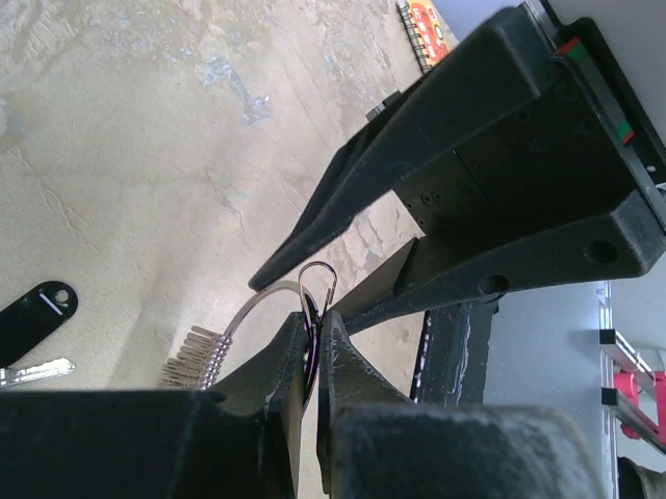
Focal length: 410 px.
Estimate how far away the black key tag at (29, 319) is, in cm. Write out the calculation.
Real size ≈ 2.2 cm
Edge pixels: (15, 301), (44, 338)
Size in pixels = √((44 - 15)² + (338 - 301)²) = 47 px
Distance from the camera = focal length × real size / size in pixels = 410 × 2.2 / 47 = 19.2 cm
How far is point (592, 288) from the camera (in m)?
0.800
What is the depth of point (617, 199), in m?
0.105
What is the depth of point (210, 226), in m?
0.270
